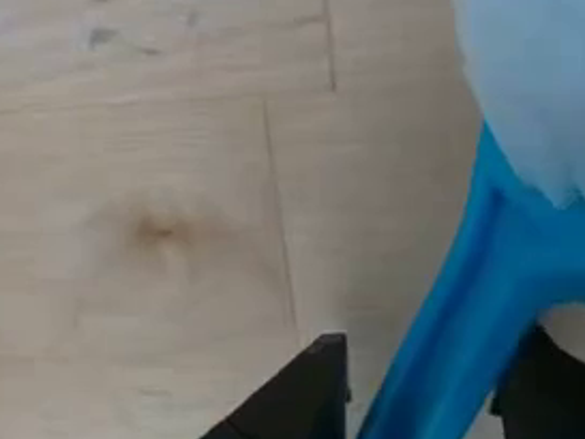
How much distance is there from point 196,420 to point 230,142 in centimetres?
5.5

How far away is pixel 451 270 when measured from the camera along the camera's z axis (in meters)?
0.08

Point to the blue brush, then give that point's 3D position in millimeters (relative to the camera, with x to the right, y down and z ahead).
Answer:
(521, 313), at (26, 11, 77)

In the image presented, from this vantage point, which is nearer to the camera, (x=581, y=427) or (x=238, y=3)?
(x=581, y=427)

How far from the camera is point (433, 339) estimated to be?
0.08 meters

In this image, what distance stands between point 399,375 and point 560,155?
3.8 centimetres

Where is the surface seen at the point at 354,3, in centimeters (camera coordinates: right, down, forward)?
(0.8, -2.7, 8.7)

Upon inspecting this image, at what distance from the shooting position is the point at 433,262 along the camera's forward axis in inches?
3.87

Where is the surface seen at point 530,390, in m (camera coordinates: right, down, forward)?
(0.031, 0.022, 0.086)

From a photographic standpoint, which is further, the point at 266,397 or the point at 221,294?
the point at 221,294

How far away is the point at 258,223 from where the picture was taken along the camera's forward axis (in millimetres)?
105

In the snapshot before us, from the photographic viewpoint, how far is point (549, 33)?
60mm

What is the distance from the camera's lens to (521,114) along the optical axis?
0.06 metres

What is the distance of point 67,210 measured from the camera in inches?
4.56

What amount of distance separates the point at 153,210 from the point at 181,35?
0.03 metres

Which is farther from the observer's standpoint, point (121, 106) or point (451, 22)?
point (121, 106)

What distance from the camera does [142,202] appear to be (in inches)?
4.34

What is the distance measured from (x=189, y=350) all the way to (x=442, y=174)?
55 millimetres
